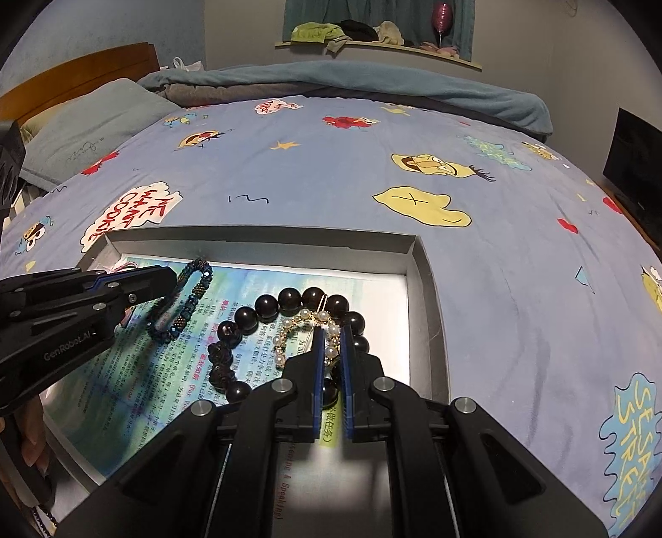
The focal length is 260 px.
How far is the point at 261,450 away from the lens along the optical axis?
5.1cm

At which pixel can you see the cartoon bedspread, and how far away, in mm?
[501,231], 221 mm

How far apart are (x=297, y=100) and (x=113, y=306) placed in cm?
88.3

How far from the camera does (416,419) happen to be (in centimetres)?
6.1

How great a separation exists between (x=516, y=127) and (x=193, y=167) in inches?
41.70

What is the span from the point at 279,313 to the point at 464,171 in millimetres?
342

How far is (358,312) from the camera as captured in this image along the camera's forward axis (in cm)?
15.6

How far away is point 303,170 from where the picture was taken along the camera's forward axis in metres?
0.320

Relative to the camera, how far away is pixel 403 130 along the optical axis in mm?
483

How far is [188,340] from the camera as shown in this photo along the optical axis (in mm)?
145

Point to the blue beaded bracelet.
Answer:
(194, 291)

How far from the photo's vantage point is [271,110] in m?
0.627

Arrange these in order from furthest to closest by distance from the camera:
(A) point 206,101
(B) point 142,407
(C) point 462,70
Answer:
1. (C) point 462,70
2. (A) point 206,101
3. (B) point 142,407

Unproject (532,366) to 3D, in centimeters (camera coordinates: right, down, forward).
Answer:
(12.8, 6.1, 11.9)

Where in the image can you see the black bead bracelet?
[265,305]

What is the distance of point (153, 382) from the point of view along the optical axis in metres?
0.121

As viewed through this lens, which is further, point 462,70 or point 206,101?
point 462,70

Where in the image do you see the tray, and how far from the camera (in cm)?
[425, 299], 13.3 cm

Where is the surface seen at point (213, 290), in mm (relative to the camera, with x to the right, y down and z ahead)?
(-84, 15, 173)

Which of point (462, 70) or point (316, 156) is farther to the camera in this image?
point (462, 70)

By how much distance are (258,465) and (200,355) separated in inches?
4.39
